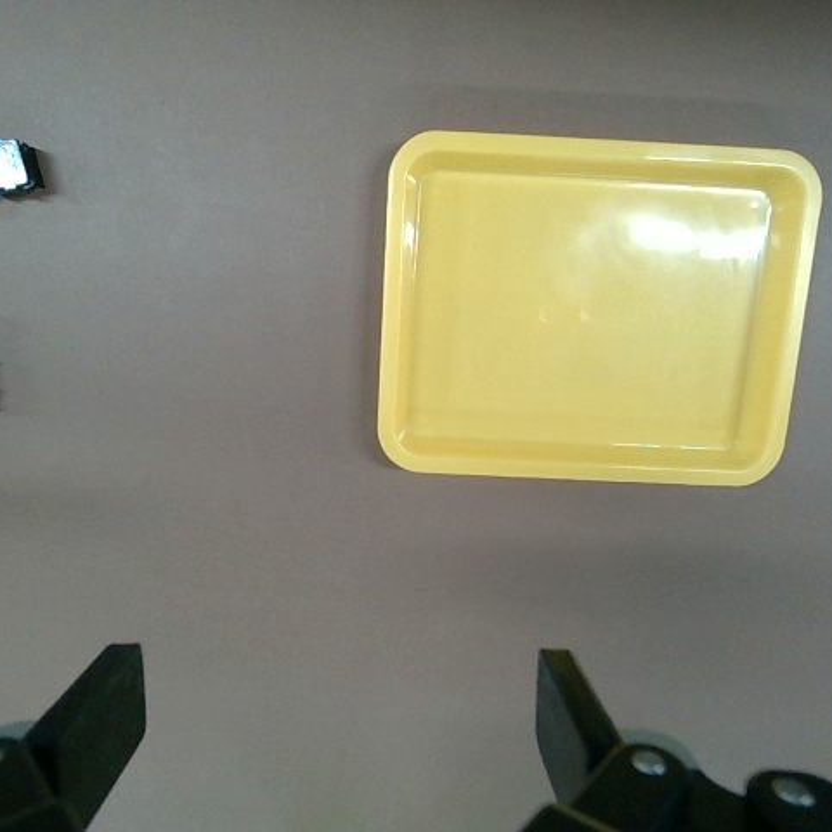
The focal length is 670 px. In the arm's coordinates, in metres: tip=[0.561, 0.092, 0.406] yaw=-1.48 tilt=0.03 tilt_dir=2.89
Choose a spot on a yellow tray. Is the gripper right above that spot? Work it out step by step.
Yellow tray: at (404, 312)
Where the gripper would land: (378, 423)
Error right in the picture ≈ 0.023 m
Error up in the picture ≈ 0.087 m
Picture right, in the arm's axes = (cos(yaw), sin(yaw)) = (cos(-1.48), sin(-1.48)) = (0.091, -0.996)
Picture up, in the arm's axes = (-sin(yaw), cos(yaw)) = (0.996, 0.091)
Move = error right · picture right + error up · picture up = 0.023 · (0.091, -0.996) + 0.087 · (0.996, 0.091) = (0.089, -0.015) m
Target = tip + move = (0.561, 0.092) + (0.089, -0.015) = (0.650, 0.077) m
Distance to move = √(0.089² + (-0.015)²) = 0.090 m
Lined up (within 0.02 m)? 0.090 ≥ 0.02, so no
